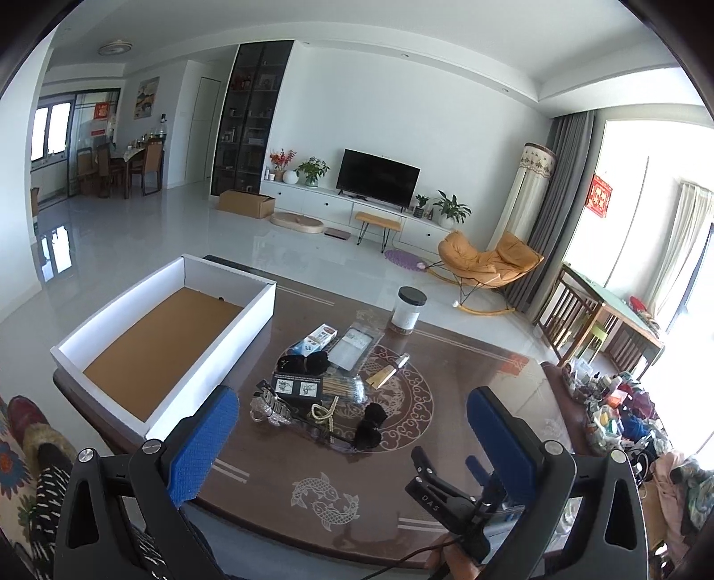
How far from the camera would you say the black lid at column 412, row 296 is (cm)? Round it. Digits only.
77
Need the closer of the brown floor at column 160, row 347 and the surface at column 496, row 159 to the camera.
brown floor at column 160, row 347
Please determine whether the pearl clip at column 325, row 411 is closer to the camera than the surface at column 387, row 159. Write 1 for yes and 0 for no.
1
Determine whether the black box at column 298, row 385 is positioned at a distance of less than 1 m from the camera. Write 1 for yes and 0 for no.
1
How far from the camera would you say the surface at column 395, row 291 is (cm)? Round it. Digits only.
229
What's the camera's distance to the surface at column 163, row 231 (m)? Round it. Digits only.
2.36
